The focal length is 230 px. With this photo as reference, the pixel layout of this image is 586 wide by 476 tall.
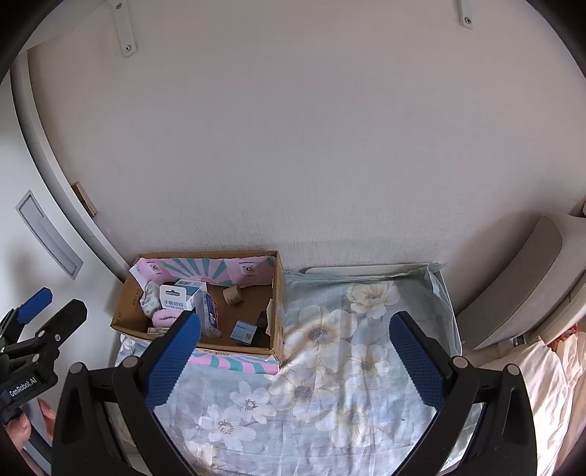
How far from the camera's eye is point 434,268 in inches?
15.43

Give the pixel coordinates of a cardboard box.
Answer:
(277, 293)

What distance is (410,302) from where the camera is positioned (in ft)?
1.25

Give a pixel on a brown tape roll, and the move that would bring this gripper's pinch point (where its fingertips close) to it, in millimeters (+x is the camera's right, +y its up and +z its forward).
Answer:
(233, 295), offset (-114, -57, 284)

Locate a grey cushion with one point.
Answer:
(531, 286)

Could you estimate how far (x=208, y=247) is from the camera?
39.6 centimetres

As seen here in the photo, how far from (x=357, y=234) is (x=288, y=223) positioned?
0.11 m

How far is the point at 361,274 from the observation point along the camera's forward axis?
0.43 metres

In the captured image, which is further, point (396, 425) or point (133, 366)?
point (396, 425)

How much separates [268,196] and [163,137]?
0.575 ft

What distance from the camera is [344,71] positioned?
18.1 cm

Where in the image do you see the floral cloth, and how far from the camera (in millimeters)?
(348,366), 327 millimeters

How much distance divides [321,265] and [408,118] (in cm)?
30.0

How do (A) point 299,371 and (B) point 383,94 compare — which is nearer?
(B) point 383,94

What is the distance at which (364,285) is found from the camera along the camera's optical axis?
423 mm

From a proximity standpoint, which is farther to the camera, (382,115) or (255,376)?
(255,376)

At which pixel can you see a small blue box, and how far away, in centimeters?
(244, 331), 34.7 centimeters

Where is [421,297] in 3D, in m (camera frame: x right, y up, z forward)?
(0.251, -0.101, 0.383)

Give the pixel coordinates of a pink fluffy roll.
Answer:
(165, 318)

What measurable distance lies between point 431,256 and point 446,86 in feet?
1.02

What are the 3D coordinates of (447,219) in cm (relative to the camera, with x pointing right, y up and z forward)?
(25.9, 4.5, 31.4)

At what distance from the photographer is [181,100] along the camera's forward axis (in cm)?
20.7

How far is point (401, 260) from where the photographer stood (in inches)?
15.73
